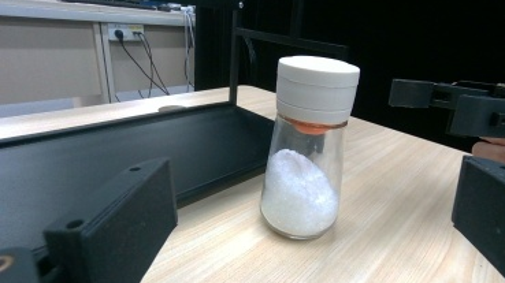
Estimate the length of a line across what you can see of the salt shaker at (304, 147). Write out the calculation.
Physical size ≈ 5.6 cm
Edge pixels: (271, 142), (343, 153)
Size in pixels = √((343 − 271)² + (153 − 142)²) = 73 px
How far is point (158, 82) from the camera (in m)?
1.71
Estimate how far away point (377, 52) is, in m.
1.12
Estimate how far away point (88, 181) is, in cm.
28.8
